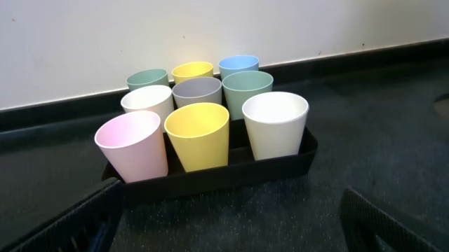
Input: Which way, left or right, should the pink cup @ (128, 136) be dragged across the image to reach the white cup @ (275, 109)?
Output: right
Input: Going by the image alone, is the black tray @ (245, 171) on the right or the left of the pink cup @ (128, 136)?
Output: right
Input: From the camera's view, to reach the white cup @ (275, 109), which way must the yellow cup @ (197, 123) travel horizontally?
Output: right
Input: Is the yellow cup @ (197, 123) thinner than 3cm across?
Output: no
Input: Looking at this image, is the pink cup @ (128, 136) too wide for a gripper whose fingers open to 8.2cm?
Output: no
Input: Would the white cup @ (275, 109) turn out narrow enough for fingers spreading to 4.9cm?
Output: no
